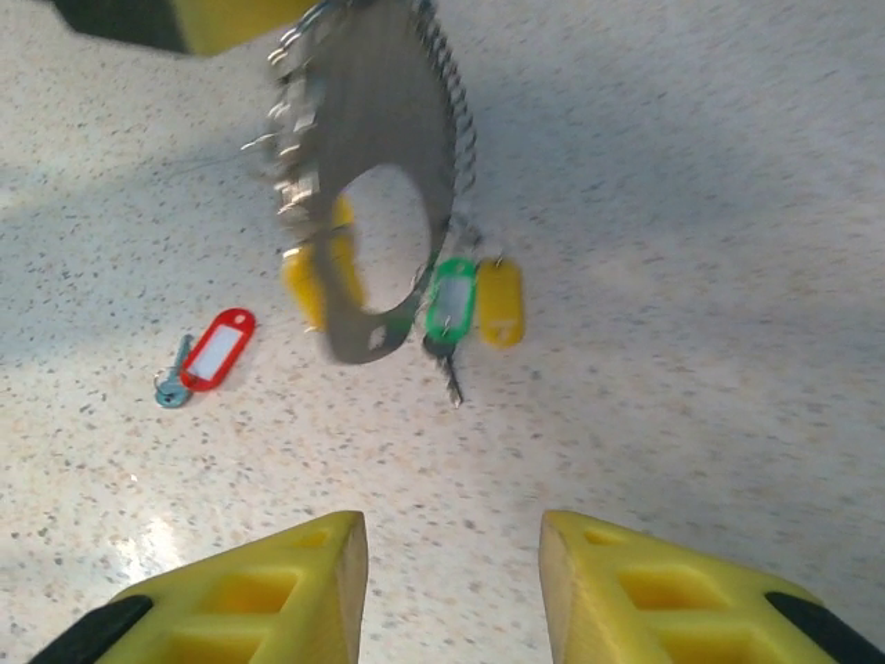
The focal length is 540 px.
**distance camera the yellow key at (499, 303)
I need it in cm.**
Around 26.3 cm.

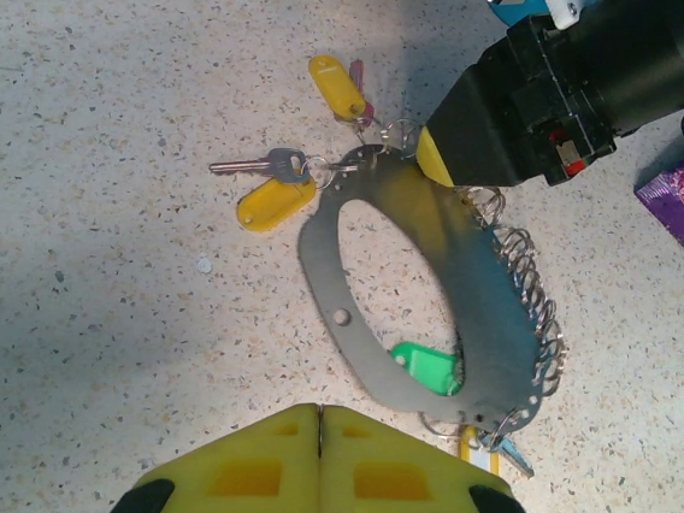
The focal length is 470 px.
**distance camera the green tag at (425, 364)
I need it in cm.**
Around 24.0 cm.

